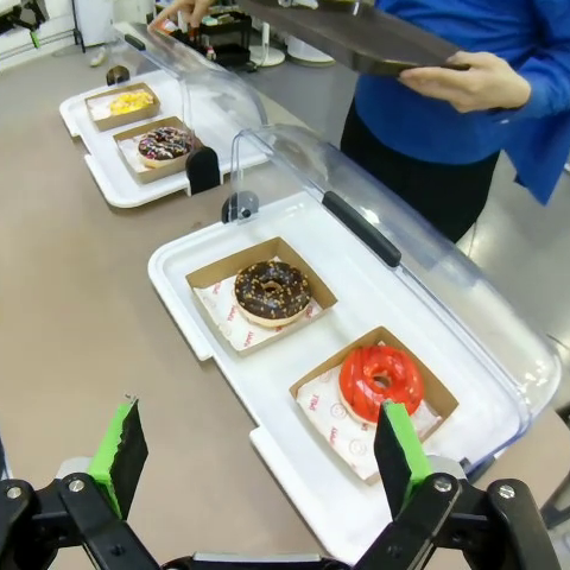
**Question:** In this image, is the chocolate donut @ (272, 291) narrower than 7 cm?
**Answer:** no

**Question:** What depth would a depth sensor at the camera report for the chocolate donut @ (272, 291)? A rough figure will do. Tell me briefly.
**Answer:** Somewhere near 51 cm.

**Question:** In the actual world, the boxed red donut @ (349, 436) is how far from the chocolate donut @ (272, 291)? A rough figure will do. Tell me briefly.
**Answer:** About 19 cm.

